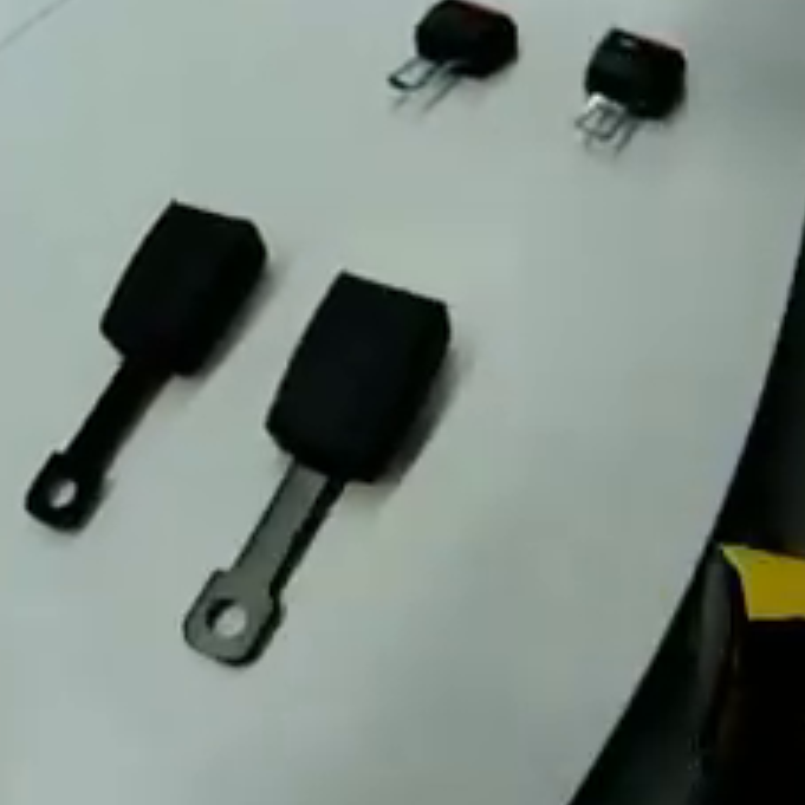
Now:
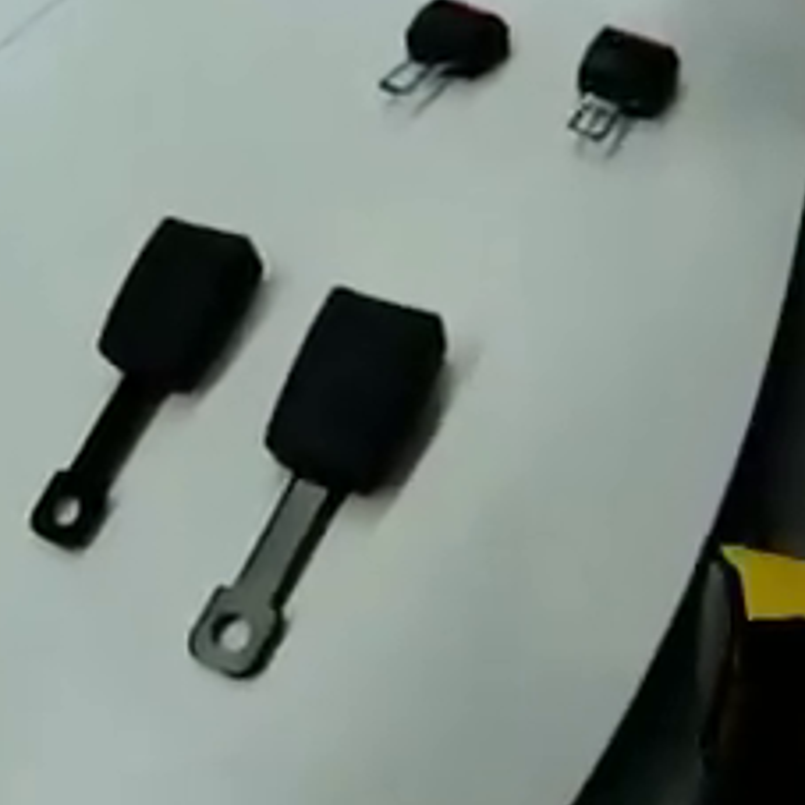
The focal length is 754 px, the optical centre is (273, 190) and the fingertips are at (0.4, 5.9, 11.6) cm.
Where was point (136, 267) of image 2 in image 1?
[140, 251]
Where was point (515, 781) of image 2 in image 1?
[513, 774]
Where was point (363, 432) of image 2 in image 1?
[365, 419]
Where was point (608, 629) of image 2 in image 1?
[606, 628]
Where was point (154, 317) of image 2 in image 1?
[157, 301]
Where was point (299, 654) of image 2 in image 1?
[294, 641]
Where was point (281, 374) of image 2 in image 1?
[284, 359]
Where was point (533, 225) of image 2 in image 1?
[539, 219]
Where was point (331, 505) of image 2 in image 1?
[331, 492]
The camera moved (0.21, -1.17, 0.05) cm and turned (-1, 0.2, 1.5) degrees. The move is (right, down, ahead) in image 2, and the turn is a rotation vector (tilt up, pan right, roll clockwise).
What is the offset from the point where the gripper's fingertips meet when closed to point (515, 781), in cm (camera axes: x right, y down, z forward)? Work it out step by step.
Match in image 1: (513, 774)
Lens distortion: too large to triangulate
Estimated depth ≈ 17.7 cm
Right of the camera ≈ 7.8 cm
Down from the camera ≈ 19.0 cm
From the fingertips = (right, down, depth) - fingertips = (7.8, 19.0, 17.7) - (0.4, 5.9, 11.6) = (7.4, 13.1, 6.1) cm
Is that point where the fingertips would close? no
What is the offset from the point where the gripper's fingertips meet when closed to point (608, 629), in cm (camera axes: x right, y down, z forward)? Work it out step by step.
Match in image 1: (606, 628)
Lens distortion: too large to triangulate
Estimated depth ≈ 20.6 cm
Right of the camera ≈ 11.3 cm
Down from the camera ≈ 14.9 cm
From the fingertips = (right, down, depth) - fingertips = (11.3, 14.9, 20.6) - (0.4, 5.9, 11.6) = (10.9, 9.0, 9.0) cm
Is that point where the fingertips would close? no
